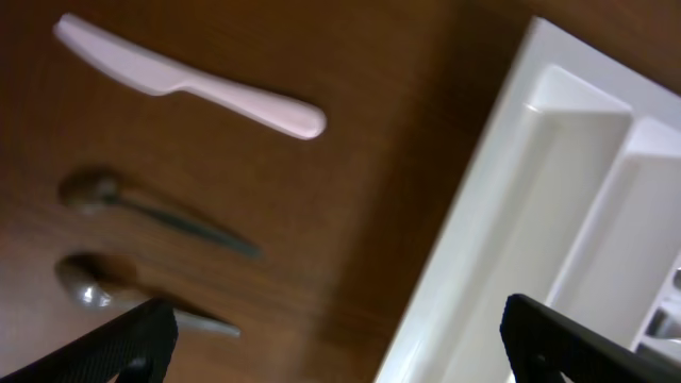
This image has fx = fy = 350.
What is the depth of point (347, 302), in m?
0.264
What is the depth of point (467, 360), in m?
0.271
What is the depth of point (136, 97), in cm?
22.4
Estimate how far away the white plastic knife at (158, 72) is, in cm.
21.8
